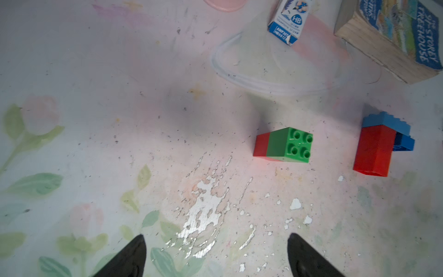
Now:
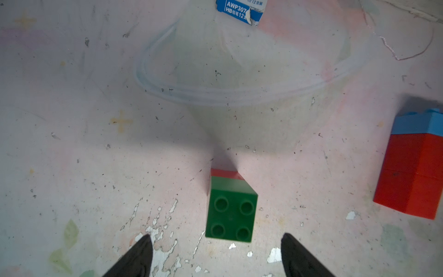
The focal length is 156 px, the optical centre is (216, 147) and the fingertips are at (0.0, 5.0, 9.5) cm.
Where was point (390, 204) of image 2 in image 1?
[363, 169]
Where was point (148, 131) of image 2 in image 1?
[216, 102]
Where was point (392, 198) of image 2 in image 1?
[364, 165]
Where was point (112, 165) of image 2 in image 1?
[186, 124]
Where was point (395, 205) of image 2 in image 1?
[365, 169]
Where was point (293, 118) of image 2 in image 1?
[309, 109]
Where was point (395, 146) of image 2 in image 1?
[364, 133]
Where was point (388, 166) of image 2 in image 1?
[361, 146]
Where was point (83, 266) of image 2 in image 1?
[150, 207]
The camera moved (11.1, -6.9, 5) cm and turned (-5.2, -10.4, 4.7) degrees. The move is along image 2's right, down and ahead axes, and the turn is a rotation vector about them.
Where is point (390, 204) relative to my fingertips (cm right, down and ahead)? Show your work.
In image 1: (363, 169)
Lens distortion: small
With the camera's turn undone = (363, 169) rotated by (5.2, 10.4, -4.7) degrees = (428, 142)
Parallax in y = 142 - 204 = -62 px
Pixels from centre = 142 - 147 = -5 px
Depth = (focal length · move down - pixels from centre · move ahead) / parallax = (156 · (-6.9) - (-5) · 5) / (-62) = (-1076.4 - (-25)) / (-62) = -1051.4 / (-62) = 17.0 cm
Right of the camera ≈ 19.1 cm
Down from the camera ≈ 5.8 cm
From the fingertips = (right, down, depth) - fingertips = (19.1, 5.8, 17.0) - (0.0, 5.0, 9.5) = (19.1, 0.8, 7.5) cm
Is that point where the fingertips would close? no
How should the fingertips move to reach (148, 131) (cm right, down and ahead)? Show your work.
In image 1: (216, 102)
Lens distortion: small
With the camera's turn undone = (216, 102) rotated by (5.2, 10.4, -4.7) degrees = (241, 84)
Parallax in x = 241 - 148 = 93 px
Pixels from centre = 241 - 216 = 25 px
Depth = (focal length · move right - pixels from centre · move ahead) / parallax = (156 · 11.1 - 25 · 5) / 93 = (1731.6 - 125) / 93 = 1606.6 / 93 = 17.3 cm
Right of the camera = (x - centre x) · depth / focal length = (148 - 216) · 17.3 / 156 = -7.5 cm
Down from the camera = (y - centre y) · depth / focal length = (131 - 147) · 17.3 / 156 = -1.8 cm
From the fingertips = (right, down, depth) - fingertips = (-7.5, -1.8, 17.3) - (0.0, 5.0, 9.5) = (-7.5, -6.8, 7.8) cm
Is that point where the fingertips would close? no
